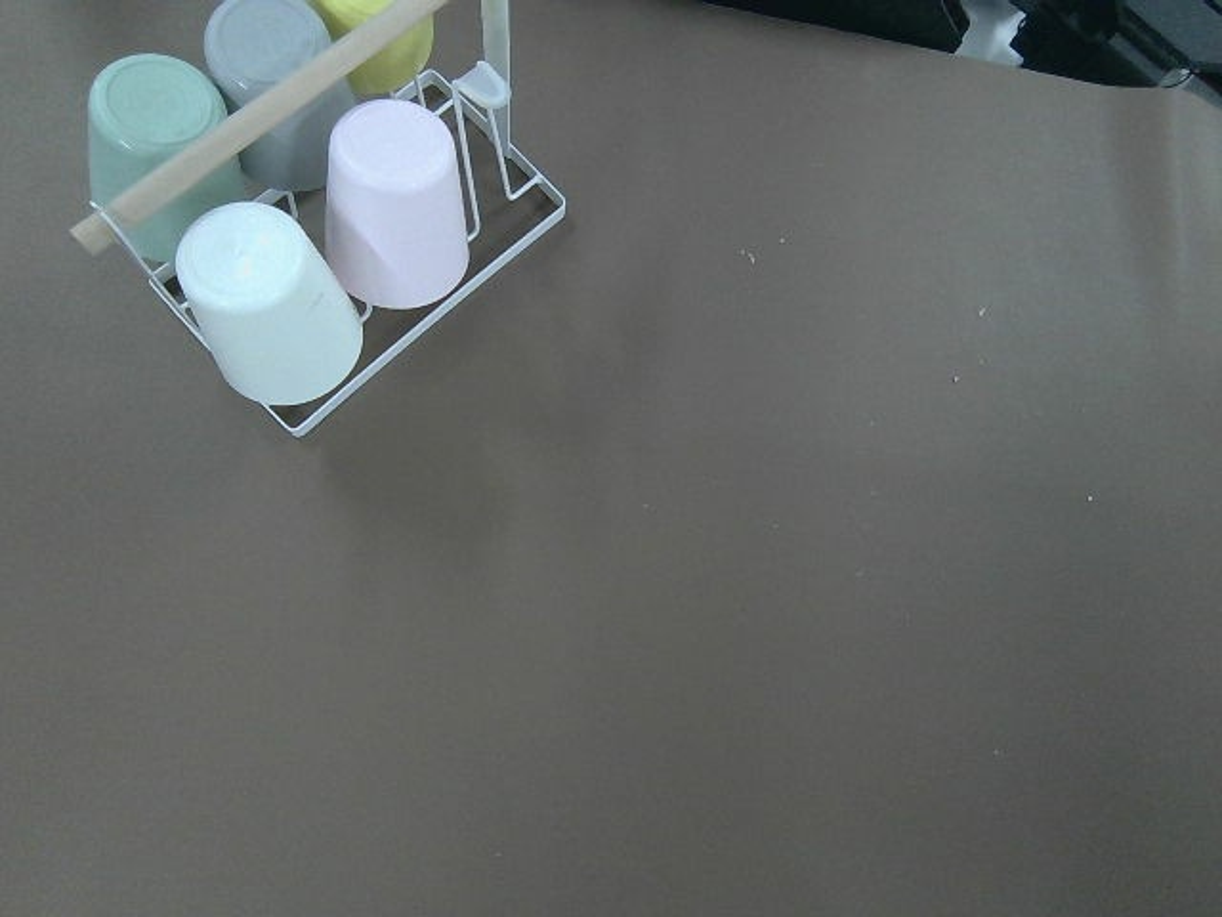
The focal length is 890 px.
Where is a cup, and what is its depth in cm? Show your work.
Pixel: (273, 314)
Opposite edges: (219, 209), (317, 395)
Apparent span = √((317 - 219)² + (395 - 209)²) = 210 px
Actual span ≈ 10.1 cm
Distance from the camera = focal length × actual span / apparent span = 890 × 10.1 / 210 = 42.8 cm
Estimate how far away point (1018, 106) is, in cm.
65.7
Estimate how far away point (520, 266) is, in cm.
58.2
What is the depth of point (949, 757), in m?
0.54
